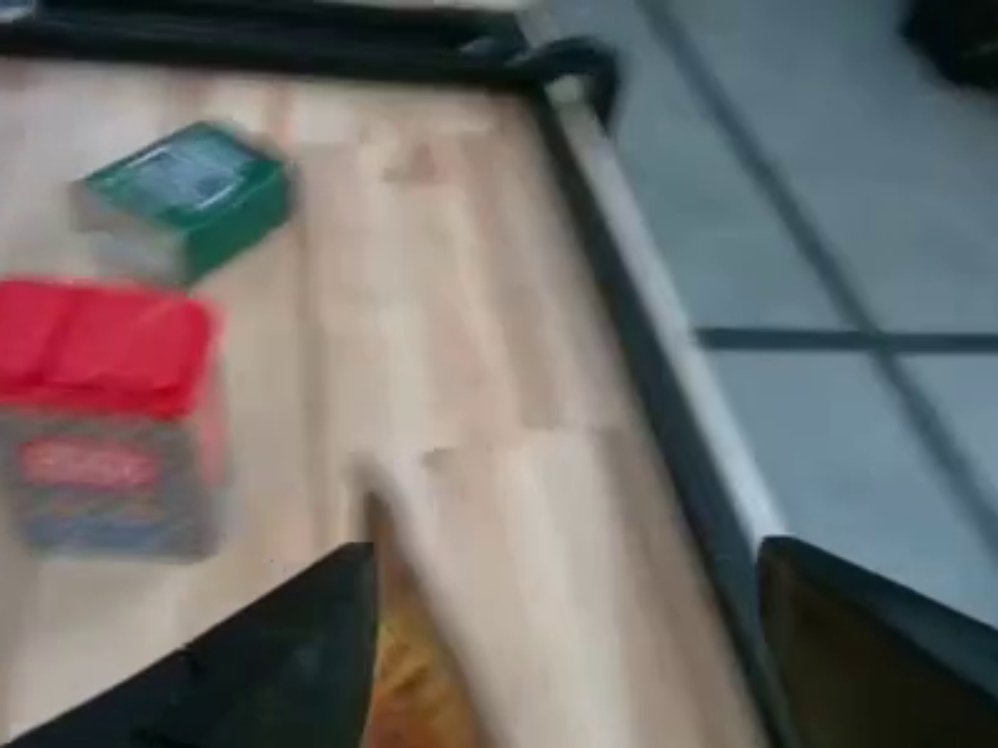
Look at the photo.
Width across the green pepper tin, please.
Approximately 2.5 inches

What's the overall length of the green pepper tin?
Approximately 3.5 inches

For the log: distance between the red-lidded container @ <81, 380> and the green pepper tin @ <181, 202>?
Approximately 6.3 inches

